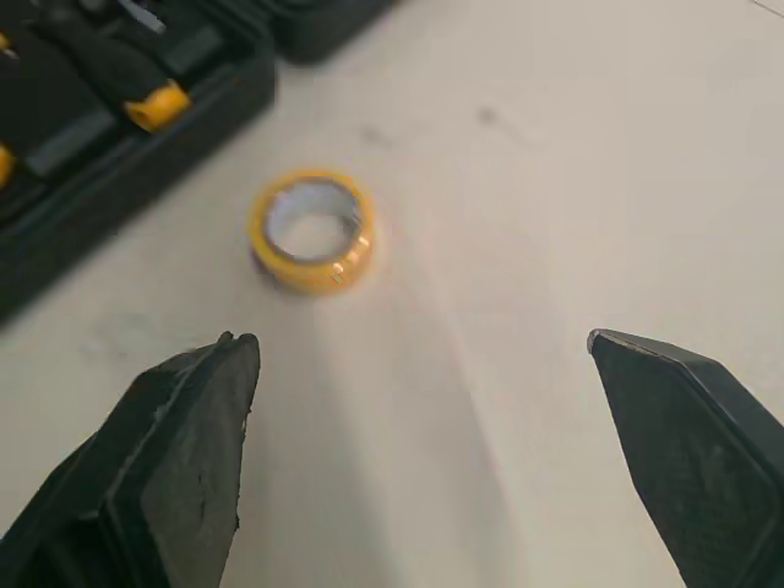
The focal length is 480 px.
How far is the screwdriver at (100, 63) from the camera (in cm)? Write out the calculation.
True size ≈ 2.2 cm
Edges: (87, 79), (120, 41)
Apparent size = √((120 − 87)² + (79 − 41)²) = 50 px
Depth = focal length × true size ÷ apparent size = 480 × 2.2 ÷ 50 = 21.1 cm
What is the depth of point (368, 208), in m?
0.181
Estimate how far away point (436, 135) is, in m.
0.205
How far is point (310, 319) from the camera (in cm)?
17.5
